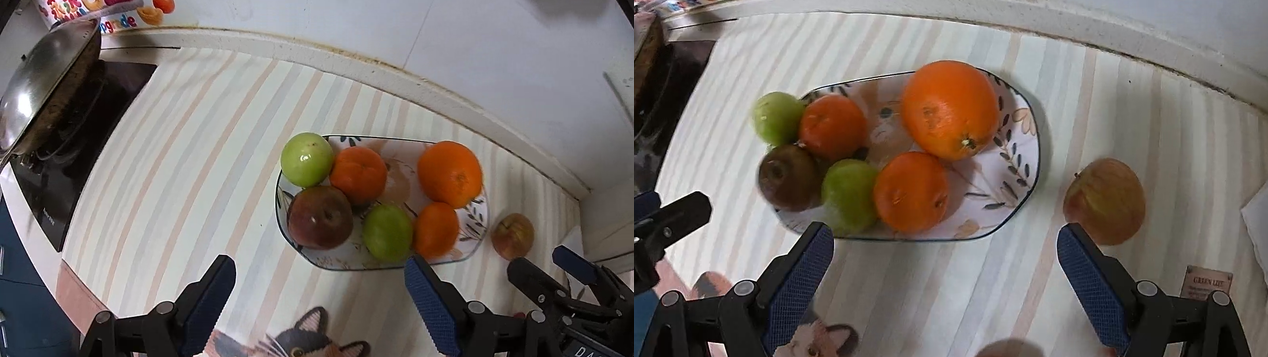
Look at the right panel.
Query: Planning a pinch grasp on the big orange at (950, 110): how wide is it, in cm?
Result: About 7.2 cm, judging by the image.
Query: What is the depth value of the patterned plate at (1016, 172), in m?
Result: I'd say 0.241 m.
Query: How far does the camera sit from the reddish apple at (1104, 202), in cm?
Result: Its depth is about 18.0 cm.
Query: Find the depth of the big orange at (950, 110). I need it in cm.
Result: Somewhere near 20.5 cm.
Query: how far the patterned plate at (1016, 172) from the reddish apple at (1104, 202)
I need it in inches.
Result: That's roughly 3.1 in.
